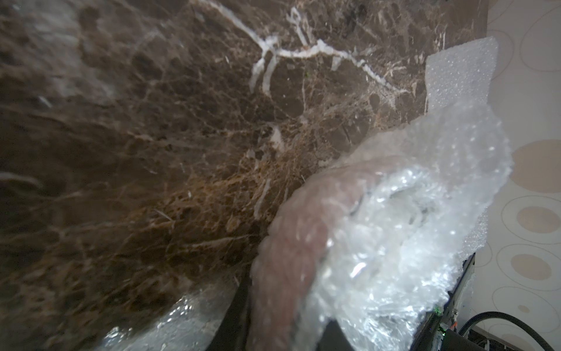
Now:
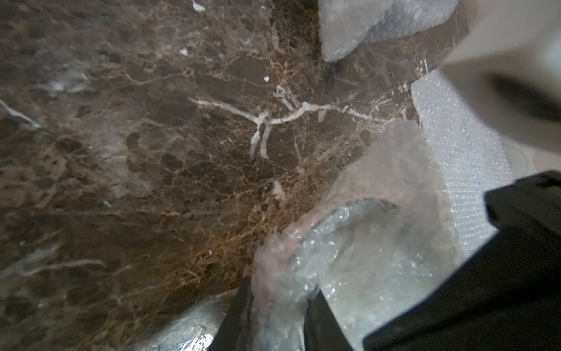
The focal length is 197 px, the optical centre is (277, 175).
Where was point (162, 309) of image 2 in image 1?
[123, 252]
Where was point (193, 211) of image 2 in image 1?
[172, 140]
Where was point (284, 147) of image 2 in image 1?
[290, 89]
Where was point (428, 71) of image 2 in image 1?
[444, 48]
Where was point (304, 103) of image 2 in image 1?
[319, 42]
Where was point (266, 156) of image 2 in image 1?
[268, 94]
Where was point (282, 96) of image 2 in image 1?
[297, 23]
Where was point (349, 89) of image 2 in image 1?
[368, 41]
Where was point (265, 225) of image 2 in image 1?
[257, 175]
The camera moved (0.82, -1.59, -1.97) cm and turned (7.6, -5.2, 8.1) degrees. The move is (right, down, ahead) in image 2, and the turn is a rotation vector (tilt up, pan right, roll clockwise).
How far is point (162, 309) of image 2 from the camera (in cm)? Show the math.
Same point in image 1: (123, 252)
Lens distortion: small, but non-square pixels can throw off triangulation
Depth by eye ≈ 10.1 cm
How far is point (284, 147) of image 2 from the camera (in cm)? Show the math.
Same point in image 1: (290, 89)
Lens distortion: small
Without the rotation = (290, 89) rotated by (-7.6, 5.2, -8.1) degrees = (297, 116)
Shift in y = 116 - 147 = -31 px
Pixels from centre = 116 - 175 = -59 px
Depth = (focal length · move down - pixels from centre · move ahead) / shift = (197 · (-1.59) - (-59) · (-1.97)) / (-31) = (-313.23 - 116.23) / (-31) = -429.46 / (-31) = 13.9 cm
